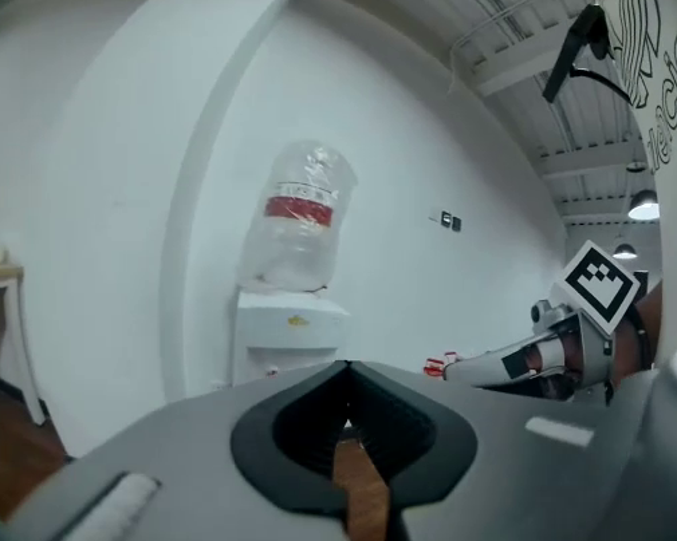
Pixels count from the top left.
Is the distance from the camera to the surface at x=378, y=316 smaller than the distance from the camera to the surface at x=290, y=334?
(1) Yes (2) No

2

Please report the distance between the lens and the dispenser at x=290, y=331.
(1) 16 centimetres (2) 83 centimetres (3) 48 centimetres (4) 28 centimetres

3

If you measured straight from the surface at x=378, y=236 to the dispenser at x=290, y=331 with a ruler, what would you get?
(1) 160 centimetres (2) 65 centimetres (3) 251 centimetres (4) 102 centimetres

2

